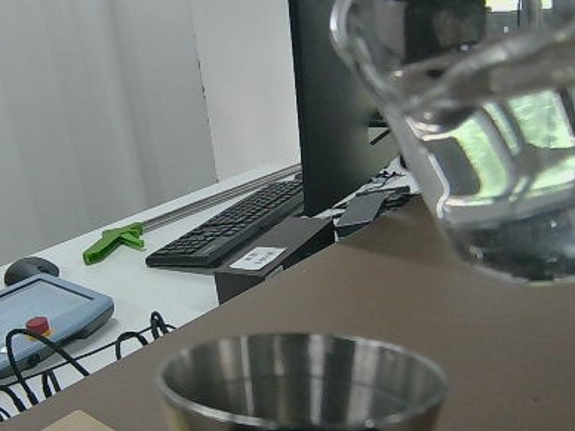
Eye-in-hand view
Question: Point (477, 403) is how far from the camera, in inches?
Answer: Roughly 20.8 in from the viewpoint.

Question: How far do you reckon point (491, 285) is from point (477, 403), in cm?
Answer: Somewhere around 21.6 cm.

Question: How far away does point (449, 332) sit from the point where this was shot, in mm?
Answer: It's 637 mm away.

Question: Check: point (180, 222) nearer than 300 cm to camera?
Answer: Yes

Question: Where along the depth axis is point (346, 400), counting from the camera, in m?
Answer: It's roughly 0.129 m from the lens.

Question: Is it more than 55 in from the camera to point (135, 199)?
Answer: Yes

